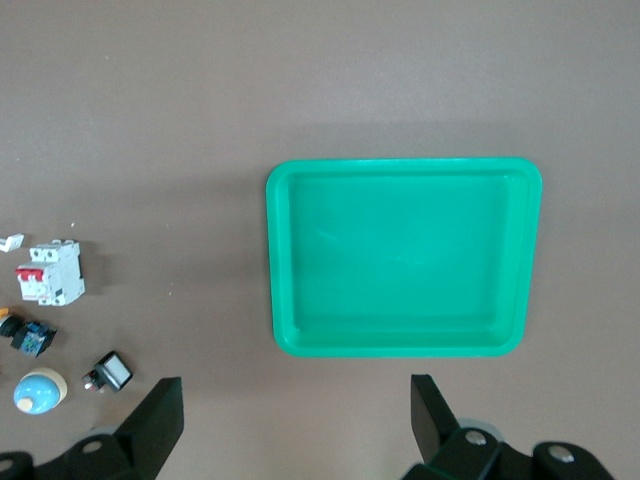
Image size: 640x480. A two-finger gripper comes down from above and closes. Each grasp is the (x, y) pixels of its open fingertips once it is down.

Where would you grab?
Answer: [[101, 392], [111, 348]]

